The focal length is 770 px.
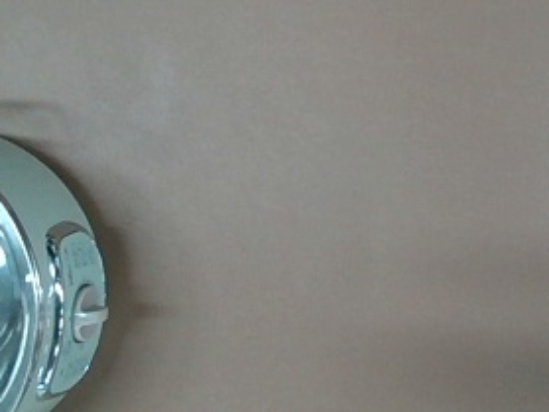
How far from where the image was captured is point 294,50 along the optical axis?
62.0 centimetres

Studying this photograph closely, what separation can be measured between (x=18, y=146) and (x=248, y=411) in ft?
0.934

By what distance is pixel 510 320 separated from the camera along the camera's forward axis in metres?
0.606

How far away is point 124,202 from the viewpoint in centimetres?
63.6

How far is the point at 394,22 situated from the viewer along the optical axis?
611 millimetres

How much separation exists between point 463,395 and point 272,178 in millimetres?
235

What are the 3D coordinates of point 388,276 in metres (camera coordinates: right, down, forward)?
(0.093, 0.057, 0.616)

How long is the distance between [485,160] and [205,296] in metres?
0.252

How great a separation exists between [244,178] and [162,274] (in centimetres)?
10.3

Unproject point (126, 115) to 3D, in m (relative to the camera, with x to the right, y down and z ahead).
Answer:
(-0.118, -0.074, 0.634)

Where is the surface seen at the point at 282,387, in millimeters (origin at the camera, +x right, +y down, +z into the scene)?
(8, 147, 627)

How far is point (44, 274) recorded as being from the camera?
516 mm

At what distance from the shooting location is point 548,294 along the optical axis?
0.603 meters

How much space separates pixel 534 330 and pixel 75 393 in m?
0.378

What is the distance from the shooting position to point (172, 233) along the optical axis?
2.076ft

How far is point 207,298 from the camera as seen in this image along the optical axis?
0.631 meters

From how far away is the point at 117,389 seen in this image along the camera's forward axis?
2.101 ft

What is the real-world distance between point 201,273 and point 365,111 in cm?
18.6
